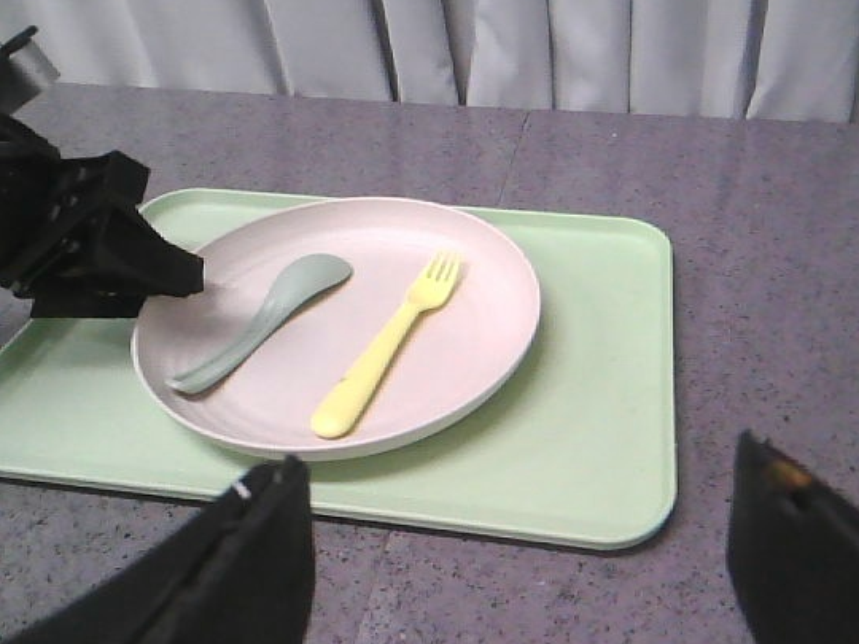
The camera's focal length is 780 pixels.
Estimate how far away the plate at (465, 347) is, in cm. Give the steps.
Actual span: about 21.7 cm
Edge pixels: (141, 379), (536, 280)
Span in the image = sqrt((536 - 141)^2 + (379 - 280)^2) = 407 px
Depth = focal length * actual span / span in the image = 780 * 21.7 / 407 = 41.6 cm
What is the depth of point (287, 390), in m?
0.432
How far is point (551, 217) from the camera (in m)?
0.553
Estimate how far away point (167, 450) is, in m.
0.401
